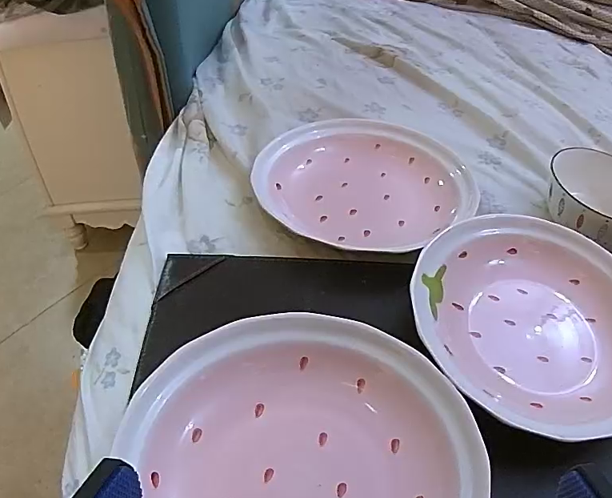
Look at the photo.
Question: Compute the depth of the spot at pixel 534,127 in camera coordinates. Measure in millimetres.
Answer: About 541 millimetres.

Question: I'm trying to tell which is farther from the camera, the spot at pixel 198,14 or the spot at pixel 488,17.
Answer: The spot at pixel 488,17.

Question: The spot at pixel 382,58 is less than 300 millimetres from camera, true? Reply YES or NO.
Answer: NO.

